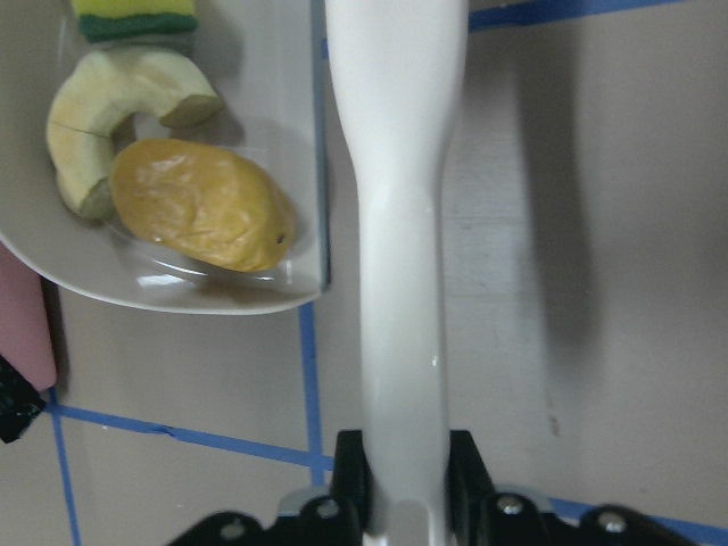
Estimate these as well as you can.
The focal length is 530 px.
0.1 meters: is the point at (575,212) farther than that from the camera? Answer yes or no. yes
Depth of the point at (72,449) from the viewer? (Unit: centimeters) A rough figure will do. about 41 centimeters
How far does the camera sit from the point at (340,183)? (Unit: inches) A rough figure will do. about 11 inches
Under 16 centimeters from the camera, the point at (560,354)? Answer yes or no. no
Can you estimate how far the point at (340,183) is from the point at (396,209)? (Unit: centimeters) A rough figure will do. about 14 centimeters
